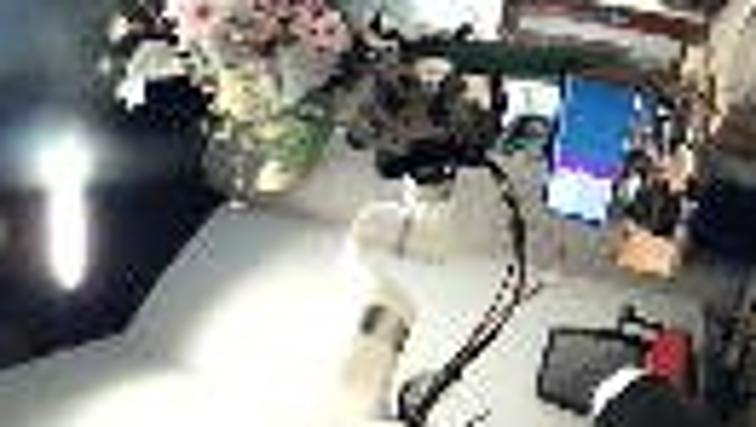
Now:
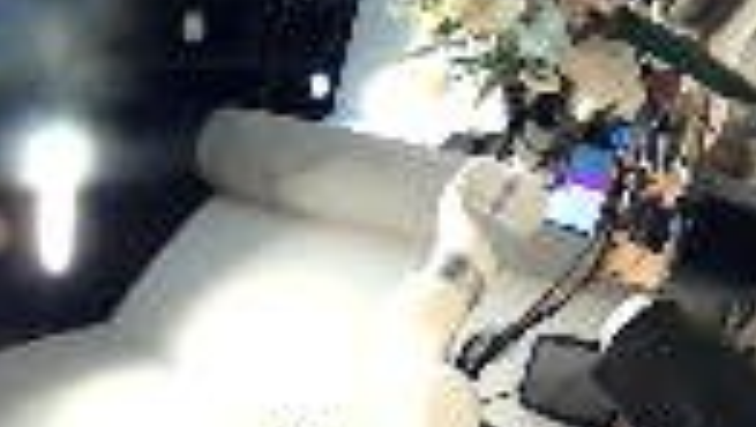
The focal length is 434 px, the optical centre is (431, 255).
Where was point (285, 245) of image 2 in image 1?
[300, 248]
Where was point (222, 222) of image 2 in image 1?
[234, 226]
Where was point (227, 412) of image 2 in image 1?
[249, 416]
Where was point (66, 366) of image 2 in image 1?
[84, 377]
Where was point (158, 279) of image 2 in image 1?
[172, 286]
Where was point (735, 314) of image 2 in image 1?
[752, 295]
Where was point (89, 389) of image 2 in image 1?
[109, 399]
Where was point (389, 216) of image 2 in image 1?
hidden
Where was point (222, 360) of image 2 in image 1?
[239, 364]
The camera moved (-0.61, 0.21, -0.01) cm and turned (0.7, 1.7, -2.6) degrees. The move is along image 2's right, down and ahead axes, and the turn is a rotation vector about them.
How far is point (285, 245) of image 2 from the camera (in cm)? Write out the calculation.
In image 1: (300, 248)
Lens distortion: small
With the camera's turn undone = (300, 248) rotated by (-0.7, -1.7, 2.6) degrees = (286, 247)
Disparity in y = 247 - 245 = 2 px, too small to triangulate
Depth by eye ≈ 267.1 cm
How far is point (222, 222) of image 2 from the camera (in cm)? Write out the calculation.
In image 1: (234, 226)
Lens distortion: too large to triangulate
Depth by eye ≈ 278.6 cm
